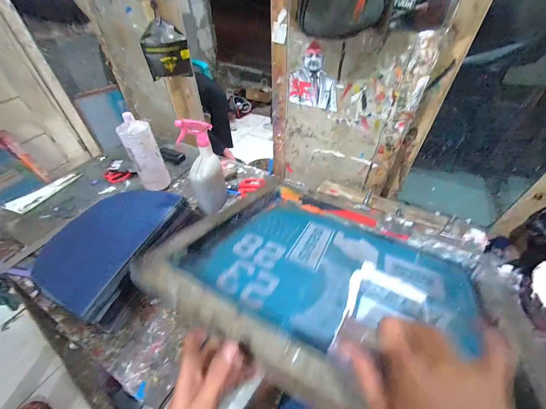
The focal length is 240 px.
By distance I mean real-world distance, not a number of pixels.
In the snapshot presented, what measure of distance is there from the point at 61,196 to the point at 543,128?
138.8 centimetres

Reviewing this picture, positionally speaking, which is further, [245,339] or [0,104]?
[0,104]

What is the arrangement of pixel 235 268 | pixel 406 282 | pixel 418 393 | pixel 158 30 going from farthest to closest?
pixel 158 30, pixel 406 282, pixel 235 268, pixel 418 393

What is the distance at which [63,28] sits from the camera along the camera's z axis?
1452mm

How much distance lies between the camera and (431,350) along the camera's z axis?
20.5cm

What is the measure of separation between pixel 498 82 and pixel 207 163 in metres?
0.739

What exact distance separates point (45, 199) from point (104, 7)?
689 mm

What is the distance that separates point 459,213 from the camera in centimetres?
77.8

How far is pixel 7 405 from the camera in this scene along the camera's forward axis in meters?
0.951

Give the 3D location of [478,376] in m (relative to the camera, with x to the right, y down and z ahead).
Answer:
(0.167, 0.140, 0.191)

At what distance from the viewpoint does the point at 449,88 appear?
0.585 meters

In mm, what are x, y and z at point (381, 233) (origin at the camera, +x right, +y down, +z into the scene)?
(272, 72, 592)

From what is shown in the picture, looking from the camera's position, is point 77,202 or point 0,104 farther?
point 0,104

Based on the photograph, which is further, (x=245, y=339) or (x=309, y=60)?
(x=309, y=60)

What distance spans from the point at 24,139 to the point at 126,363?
1815mm

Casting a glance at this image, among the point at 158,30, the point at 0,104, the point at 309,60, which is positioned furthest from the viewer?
the point at 0,104

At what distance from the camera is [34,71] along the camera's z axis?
137.5 centimetres

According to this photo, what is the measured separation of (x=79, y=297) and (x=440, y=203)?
39.48 inches

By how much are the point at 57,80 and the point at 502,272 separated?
2.373m

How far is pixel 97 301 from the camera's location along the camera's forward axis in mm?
429

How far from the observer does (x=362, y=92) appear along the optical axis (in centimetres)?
59.9

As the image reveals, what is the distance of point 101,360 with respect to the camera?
44.2 centimetres

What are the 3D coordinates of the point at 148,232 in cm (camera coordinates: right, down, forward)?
(-28.2, 6.4, 53.5)
